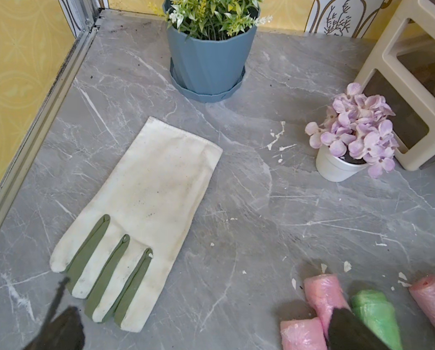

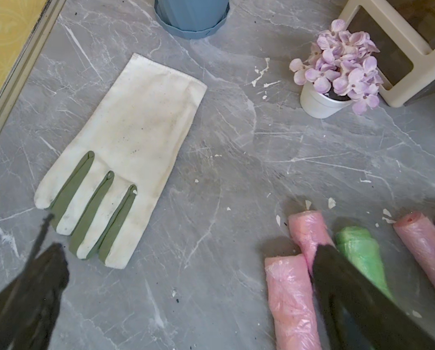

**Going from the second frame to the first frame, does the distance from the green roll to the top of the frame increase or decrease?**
increase

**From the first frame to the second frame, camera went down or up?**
down

